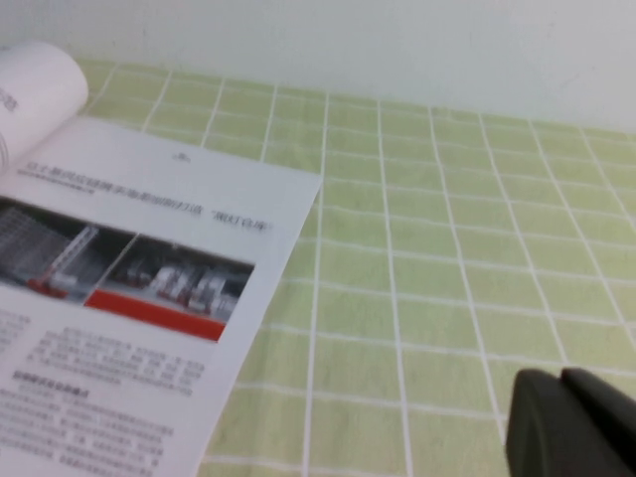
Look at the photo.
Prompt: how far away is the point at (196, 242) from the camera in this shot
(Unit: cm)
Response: about 38 cm

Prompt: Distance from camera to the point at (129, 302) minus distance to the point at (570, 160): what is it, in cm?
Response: about -21 cm

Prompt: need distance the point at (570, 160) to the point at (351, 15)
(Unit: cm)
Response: about 23 cm

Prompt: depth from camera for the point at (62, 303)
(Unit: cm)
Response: about 32 cm

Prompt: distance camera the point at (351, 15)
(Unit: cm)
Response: about 53 cm

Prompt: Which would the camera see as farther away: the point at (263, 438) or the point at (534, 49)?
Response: the point at (534, 49)

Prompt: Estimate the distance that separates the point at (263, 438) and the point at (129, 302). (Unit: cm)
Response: about 11 cm

